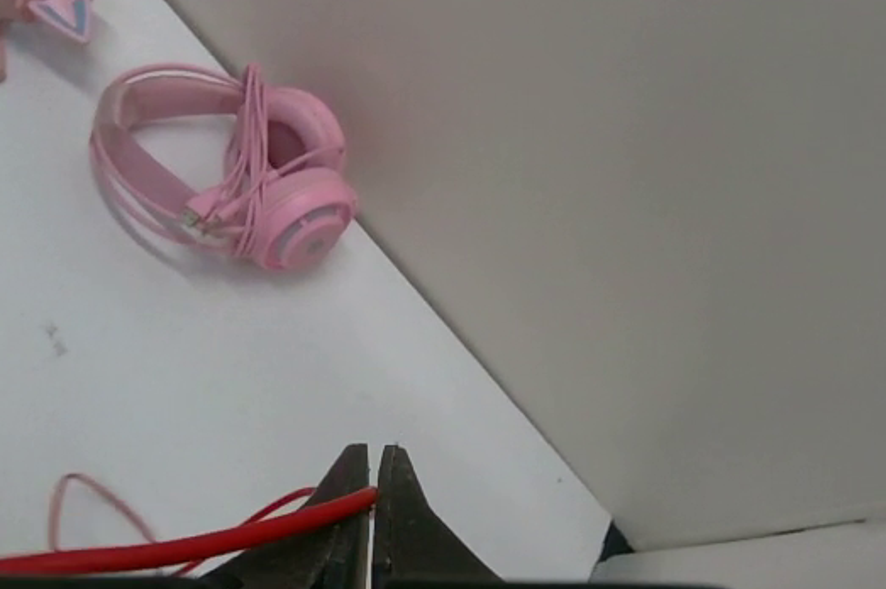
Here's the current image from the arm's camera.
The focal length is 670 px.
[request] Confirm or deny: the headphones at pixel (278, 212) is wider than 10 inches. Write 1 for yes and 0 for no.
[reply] 0
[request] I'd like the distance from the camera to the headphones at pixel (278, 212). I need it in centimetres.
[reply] That's 53.1 centimetres.
